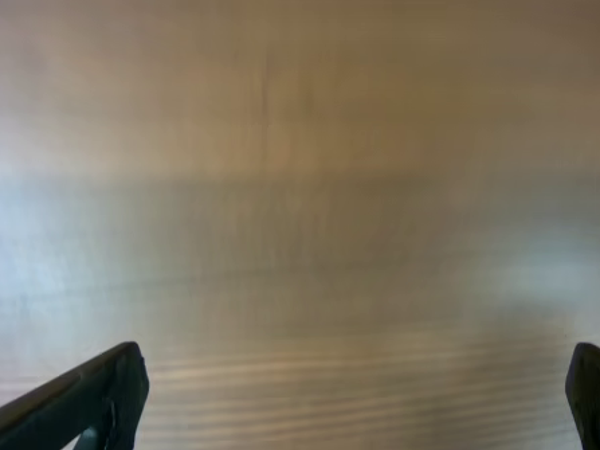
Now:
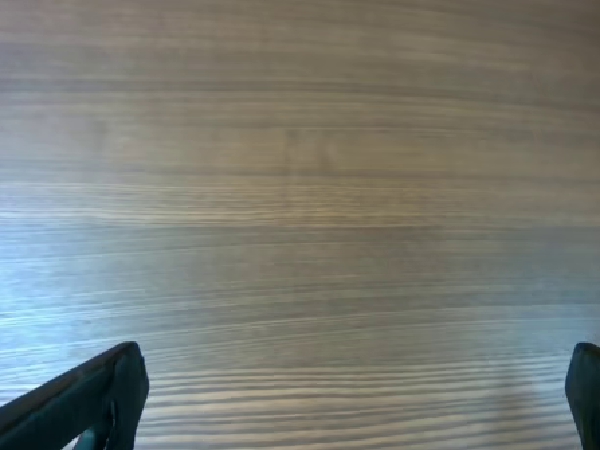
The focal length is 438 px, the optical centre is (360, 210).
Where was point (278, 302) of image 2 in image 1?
[257, 265]
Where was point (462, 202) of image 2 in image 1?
[469, 147]
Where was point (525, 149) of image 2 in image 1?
[543, 84]
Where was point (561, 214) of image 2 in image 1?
[580, 160]
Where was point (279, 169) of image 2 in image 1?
[256, 110]
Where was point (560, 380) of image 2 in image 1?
[568, 345]
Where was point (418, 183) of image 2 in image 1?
[418, 125]
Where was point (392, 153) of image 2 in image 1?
[389, 89]
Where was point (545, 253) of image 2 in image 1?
[560, 205]
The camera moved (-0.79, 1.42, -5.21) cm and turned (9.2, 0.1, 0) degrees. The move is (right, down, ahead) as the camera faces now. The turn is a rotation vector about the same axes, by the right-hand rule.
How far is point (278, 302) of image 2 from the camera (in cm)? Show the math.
Match in image 1: (257, 265)
Lens distortion: small
Without the rotation = (257, 265) rotated by (-9.2, -0.1, 0) degrees = (253, 339)
Disparity in y = 339 − 302 = 37 px
Pixels from centre = 339 − 210 = 129 px
Depth = (focal length × move down − pixels from centre × move ahead) ÷ disparity = (438 × 1.42 − 129 × (-5.21)) ÷ 37 = (621.96 − (-672.09)) ÷ 37 = 1294.05 ÷ 37 = 35.0 cm
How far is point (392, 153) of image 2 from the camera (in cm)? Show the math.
Match in image 1: (389, 89)
Lens distortion: small
Without the rotation = (389, 89) rotated by (-9.2, -0.1, 0) degrees = (387, 162)
Disparity in y = 162 − 153 = 9 px, too small to triangulate
Depth by eye ≈ 44.0 cm
